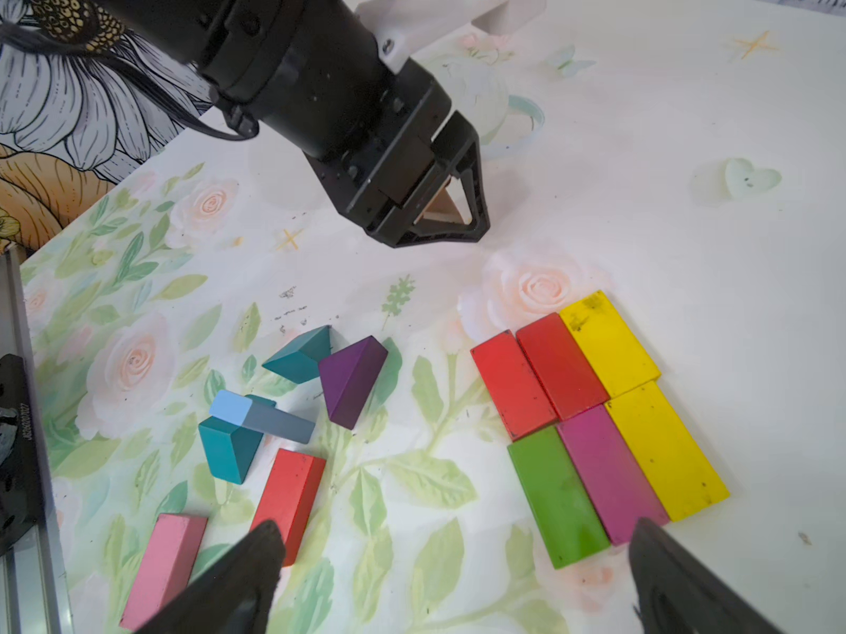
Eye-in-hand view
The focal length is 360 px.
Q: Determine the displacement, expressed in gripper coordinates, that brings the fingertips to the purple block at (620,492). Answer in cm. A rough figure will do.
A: Right: 8 cm, down: 6 cm, forward: 7 cm.
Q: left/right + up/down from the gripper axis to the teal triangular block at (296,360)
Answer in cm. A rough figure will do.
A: Left: 11 cm, down: 4 cm.
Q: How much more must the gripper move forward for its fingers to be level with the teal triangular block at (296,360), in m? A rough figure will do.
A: Approx. 0.15 m.
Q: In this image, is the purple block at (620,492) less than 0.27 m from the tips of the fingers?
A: Yes.
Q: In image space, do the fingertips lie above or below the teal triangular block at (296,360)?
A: Below.
